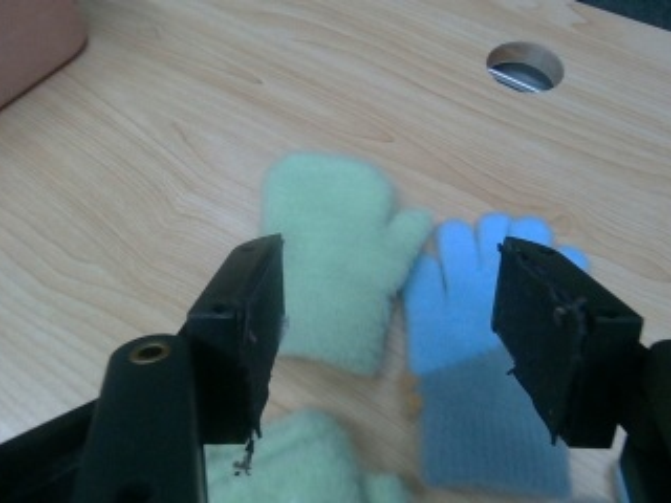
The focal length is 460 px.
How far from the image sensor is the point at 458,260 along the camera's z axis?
222 millimetres

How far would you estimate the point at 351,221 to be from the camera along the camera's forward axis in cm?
21.8

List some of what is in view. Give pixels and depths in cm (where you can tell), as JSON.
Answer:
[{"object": "green mitten", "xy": [332, 252], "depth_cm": 21.3}, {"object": "blue glove", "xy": [483, 336]}]

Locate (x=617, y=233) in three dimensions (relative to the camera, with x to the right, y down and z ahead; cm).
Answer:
(14.8, -0.9, 23.4)

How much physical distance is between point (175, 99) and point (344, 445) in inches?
9.32

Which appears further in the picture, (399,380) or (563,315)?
(399,380)

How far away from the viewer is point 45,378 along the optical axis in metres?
0.21

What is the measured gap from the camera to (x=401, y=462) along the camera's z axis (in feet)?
0.62

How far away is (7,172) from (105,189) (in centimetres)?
6.4

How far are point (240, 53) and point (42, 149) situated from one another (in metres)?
0.14

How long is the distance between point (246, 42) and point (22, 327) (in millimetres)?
225

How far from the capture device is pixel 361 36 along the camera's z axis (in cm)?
31.8

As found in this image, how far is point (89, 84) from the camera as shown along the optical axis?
30.4 centimetres

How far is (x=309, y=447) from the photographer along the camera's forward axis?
168mm

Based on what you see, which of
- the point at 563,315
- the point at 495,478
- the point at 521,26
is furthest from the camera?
the point at 521,26

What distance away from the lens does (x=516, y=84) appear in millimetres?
291

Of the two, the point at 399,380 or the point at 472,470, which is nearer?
the point at 472,470

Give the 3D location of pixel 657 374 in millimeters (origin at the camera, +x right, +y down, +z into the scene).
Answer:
(45, 17, 63)
